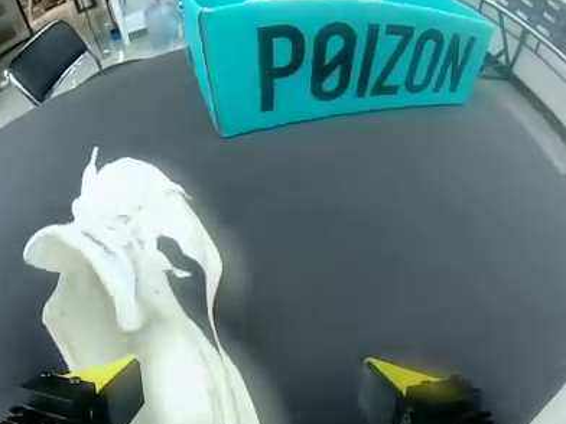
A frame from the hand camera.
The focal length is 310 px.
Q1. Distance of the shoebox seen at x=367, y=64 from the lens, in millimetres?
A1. Roughly 314 millimetres from the viewpoint.

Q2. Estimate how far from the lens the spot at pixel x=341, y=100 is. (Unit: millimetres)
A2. It's 349 millimetres away.

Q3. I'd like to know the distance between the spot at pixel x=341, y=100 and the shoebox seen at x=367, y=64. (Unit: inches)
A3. Roughly 2.2 inches in a straight line.

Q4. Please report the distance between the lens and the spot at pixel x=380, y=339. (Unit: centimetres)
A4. 22.4 centimetres from the camera.

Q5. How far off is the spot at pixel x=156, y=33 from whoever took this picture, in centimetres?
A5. Roughly 207.3 centimetres from the viewpoint.

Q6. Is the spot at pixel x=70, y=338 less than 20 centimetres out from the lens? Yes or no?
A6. Yes.

